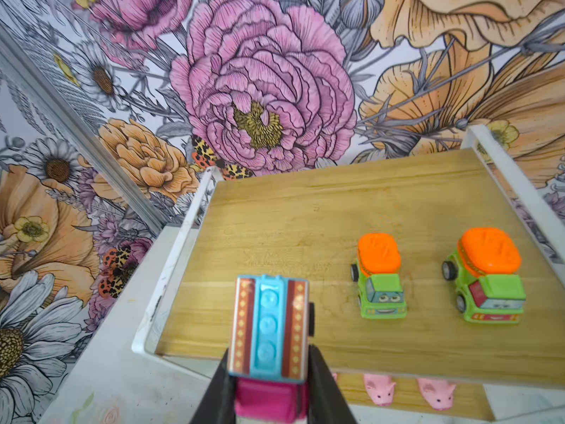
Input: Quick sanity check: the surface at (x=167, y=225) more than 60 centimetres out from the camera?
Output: Yes
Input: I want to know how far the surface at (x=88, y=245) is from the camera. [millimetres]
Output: 630
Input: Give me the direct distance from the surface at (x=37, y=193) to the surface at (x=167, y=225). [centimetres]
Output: 34.6
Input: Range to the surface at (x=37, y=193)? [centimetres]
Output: 52.7
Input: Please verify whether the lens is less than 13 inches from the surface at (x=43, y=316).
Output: No
